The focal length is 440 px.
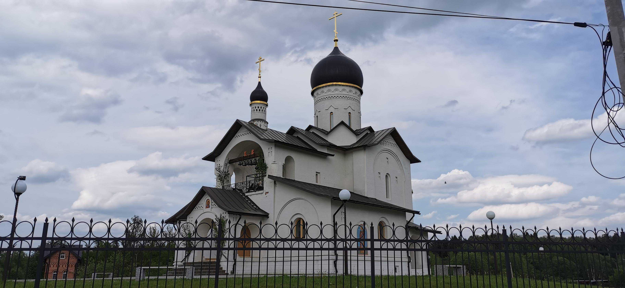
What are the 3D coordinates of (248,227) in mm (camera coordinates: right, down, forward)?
(-2590, 3357, 17875)

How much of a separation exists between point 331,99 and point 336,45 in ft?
12.1

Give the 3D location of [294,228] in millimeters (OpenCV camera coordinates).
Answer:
(-690, 3313, 17391)

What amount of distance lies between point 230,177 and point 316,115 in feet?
20.6

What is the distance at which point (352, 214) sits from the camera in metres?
17.3

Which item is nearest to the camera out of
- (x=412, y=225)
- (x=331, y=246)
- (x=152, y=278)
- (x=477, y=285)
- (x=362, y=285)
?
(x=477, y=285)

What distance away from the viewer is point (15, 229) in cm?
594

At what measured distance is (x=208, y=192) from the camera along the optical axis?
57.0 feet

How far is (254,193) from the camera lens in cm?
1878

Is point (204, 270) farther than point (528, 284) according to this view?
Yes

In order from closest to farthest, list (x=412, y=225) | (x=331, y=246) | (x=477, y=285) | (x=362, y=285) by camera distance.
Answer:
(x=477, y=285) < (x=362, y=285) < (x=331, y=246) < (x=412, y=225)

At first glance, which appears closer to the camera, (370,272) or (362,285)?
(362,285)

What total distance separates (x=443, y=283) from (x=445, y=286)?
3.14 meters

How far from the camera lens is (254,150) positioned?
67.9 feet

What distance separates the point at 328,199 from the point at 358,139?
21.3 feet

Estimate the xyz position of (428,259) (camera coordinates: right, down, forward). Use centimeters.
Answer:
(232, 230, 887)

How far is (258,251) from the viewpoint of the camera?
56.1 feet

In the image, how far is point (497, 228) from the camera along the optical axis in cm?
702

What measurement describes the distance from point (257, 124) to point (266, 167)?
6.28 m

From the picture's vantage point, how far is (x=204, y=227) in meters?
18.9

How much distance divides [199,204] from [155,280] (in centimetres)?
607

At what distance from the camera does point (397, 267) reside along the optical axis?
684 inches

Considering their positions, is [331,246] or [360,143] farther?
[360,143]
